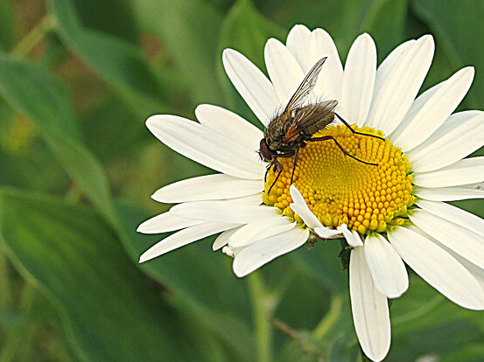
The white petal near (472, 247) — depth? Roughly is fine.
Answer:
7 inches
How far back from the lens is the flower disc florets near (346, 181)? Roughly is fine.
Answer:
7 inches
